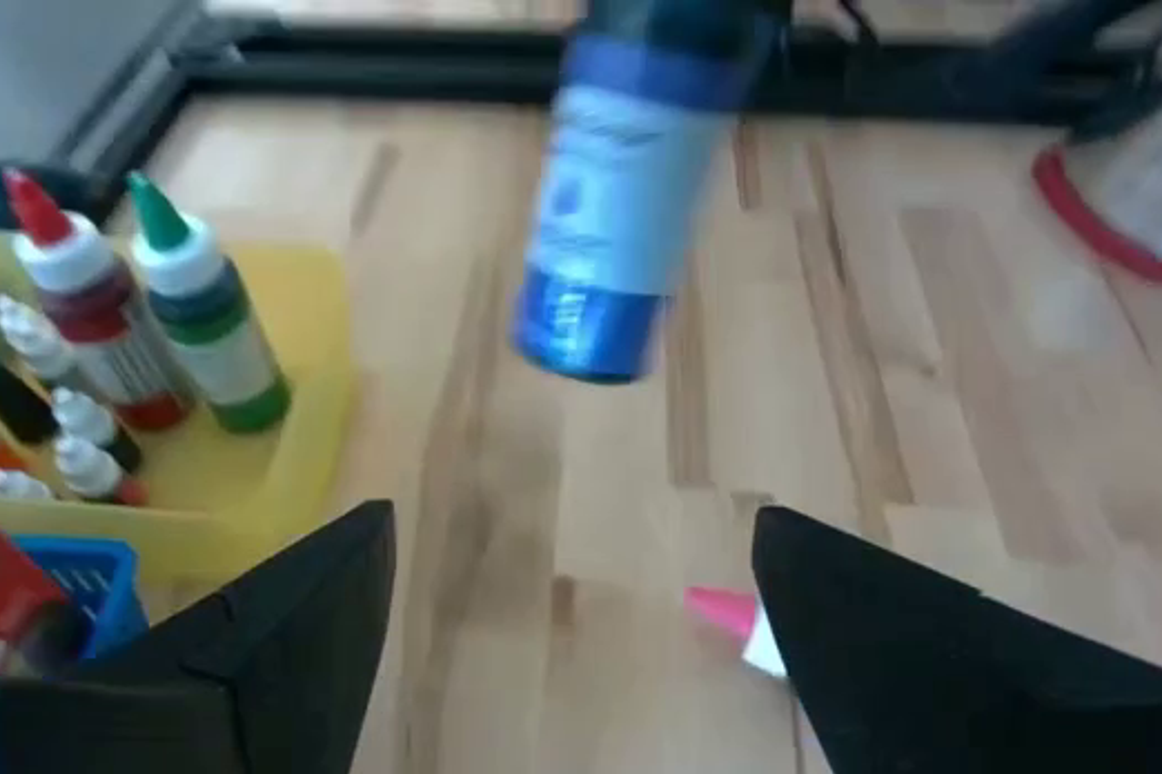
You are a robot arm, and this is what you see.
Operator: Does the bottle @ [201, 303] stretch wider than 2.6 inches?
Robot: no
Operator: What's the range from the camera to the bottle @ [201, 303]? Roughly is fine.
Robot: 0.26 meters
